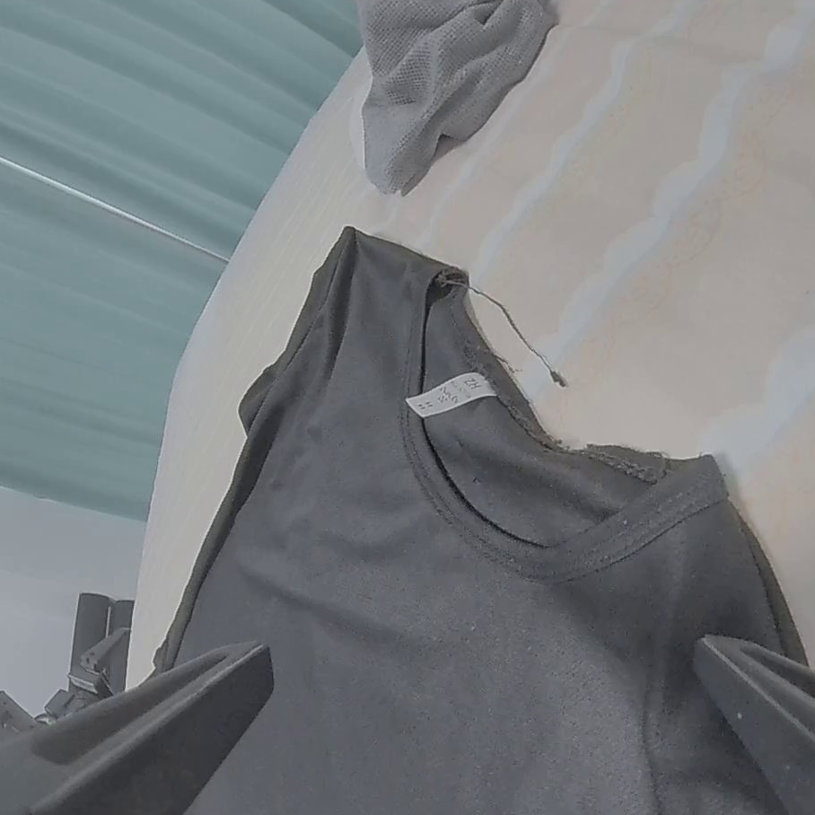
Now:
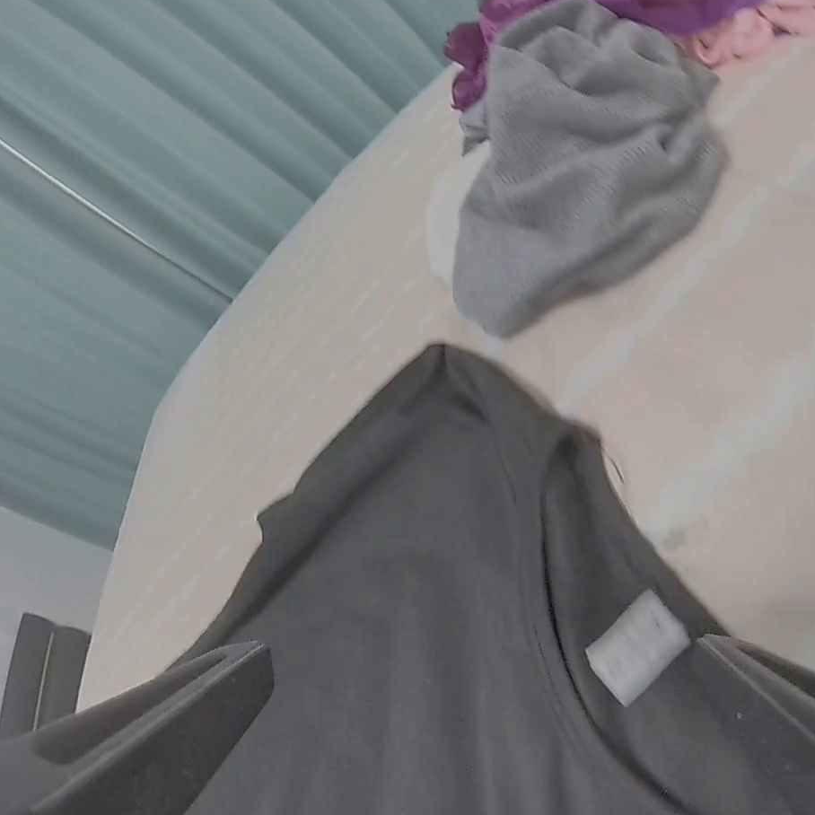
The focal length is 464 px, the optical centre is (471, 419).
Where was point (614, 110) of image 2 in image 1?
[445, 3]
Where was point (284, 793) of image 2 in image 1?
[261, 579]
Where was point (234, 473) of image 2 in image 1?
[235, 379]
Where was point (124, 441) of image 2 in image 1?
[152, 414]
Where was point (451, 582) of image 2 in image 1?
[359, 361]
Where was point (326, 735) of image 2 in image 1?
[286, 514]
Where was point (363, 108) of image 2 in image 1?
[328, 63]
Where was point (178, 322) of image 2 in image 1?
[184, 288]
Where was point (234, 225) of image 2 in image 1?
[226, 192]
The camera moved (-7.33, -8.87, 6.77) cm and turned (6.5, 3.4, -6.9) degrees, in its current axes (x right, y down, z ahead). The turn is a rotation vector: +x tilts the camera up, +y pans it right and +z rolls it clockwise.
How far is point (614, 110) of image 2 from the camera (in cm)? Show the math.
Same point in image 1: (445, 3)
Lens distortion: too large to triangulate
Depth by eye ≈ 20.1 cm
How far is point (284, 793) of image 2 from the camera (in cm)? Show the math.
Same point in image 1: (261, 579)
Lens distortion: too large to triangulate
Depth by eye ≈ 21.1 cm
